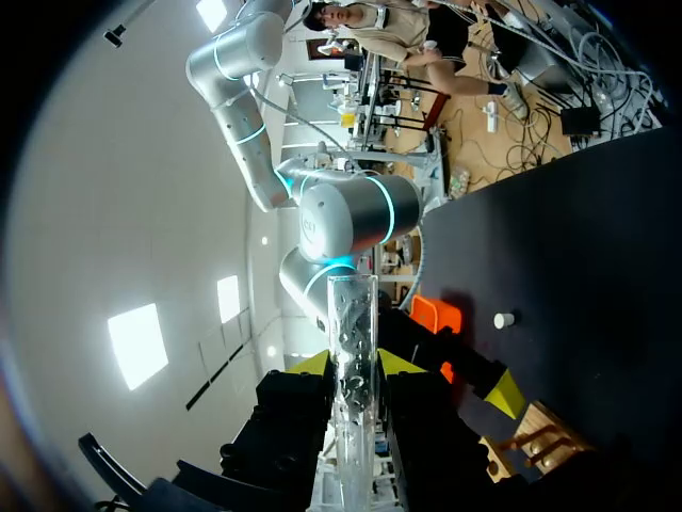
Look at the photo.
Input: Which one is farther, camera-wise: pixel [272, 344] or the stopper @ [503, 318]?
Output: That's pixel [272, 344].
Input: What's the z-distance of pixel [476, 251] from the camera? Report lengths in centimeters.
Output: About 37.8 centimeters from the camera.
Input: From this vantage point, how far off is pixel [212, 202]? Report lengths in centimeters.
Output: It's roughly 239.2 centimeters from the lens.
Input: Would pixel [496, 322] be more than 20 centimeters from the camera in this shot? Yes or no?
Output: Yes
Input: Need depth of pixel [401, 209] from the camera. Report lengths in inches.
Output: Depth: 11.4 inches.
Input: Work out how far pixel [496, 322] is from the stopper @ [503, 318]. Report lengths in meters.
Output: roughly 0.016 meters
